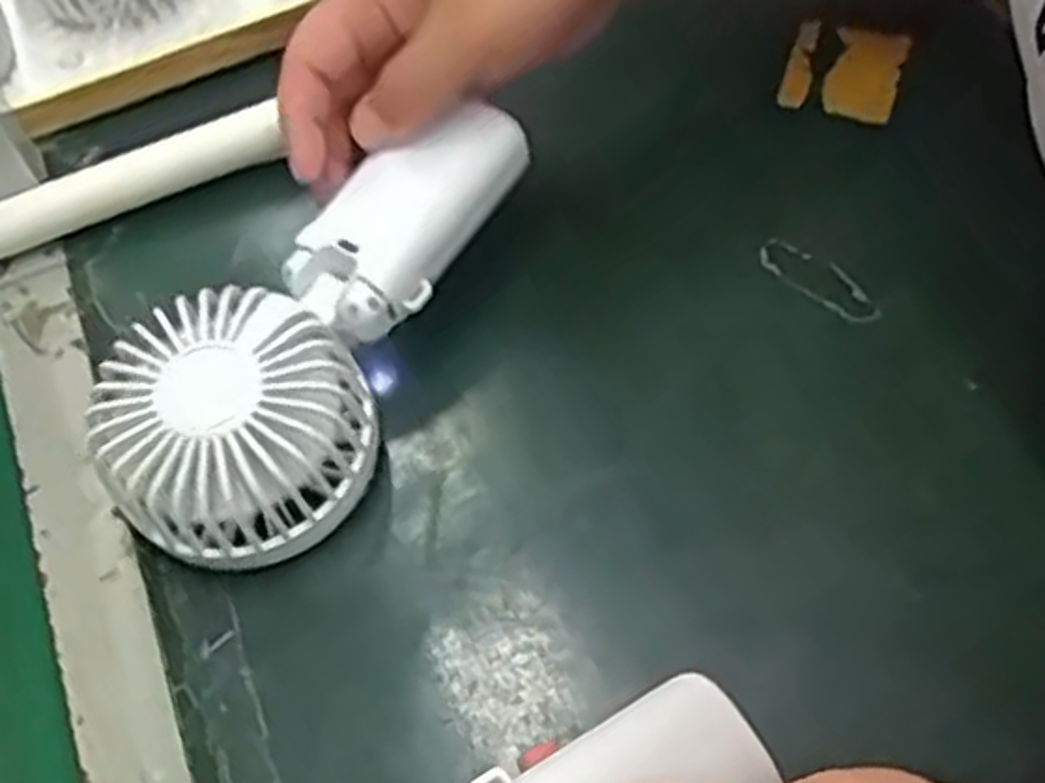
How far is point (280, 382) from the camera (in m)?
0.365
